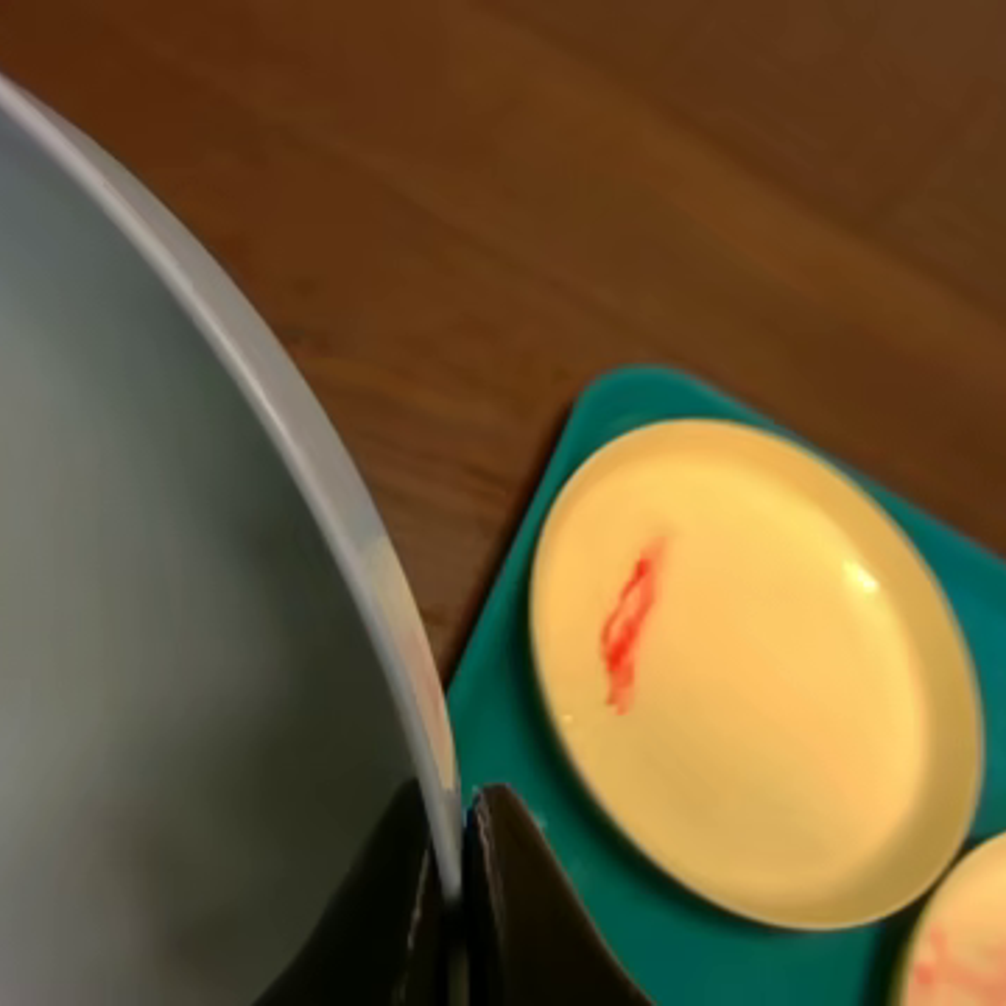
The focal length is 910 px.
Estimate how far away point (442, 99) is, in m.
0.438
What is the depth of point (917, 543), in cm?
39.9
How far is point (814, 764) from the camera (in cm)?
33.1
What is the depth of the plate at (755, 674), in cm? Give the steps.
True span ~ 18.8 cm
Edge pixels: (608, 444), (901, 904)
Span in pixels = sqrt((901 - 608)**2 + (904 - 444)**2) = 545 px
Depth = focal length * true span / span in pixels = 910 * 18.8 / 545 = 31.4 cm
